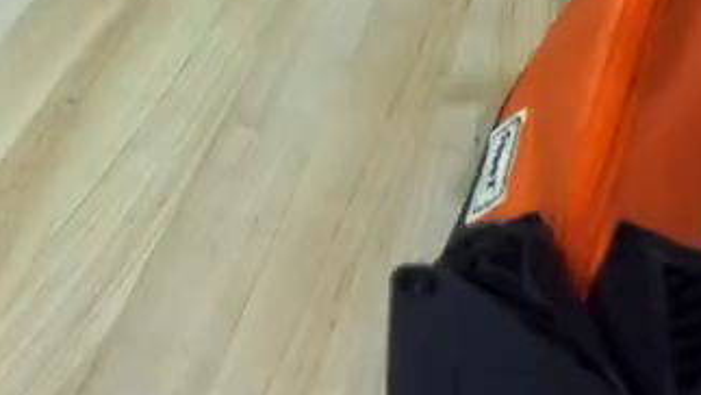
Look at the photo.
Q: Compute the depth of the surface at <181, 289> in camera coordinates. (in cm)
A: about 30 centimetres
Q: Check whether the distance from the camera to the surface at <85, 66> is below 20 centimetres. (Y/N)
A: N
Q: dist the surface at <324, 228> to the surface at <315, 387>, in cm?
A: about 6 centimetres
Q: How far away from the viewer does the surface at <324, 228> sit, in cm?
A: about 30 centimetres
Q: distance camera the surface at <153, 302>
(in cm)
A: about 30 centimetres
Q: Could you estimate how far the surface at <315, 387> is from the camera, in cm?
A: about 27 centimetres
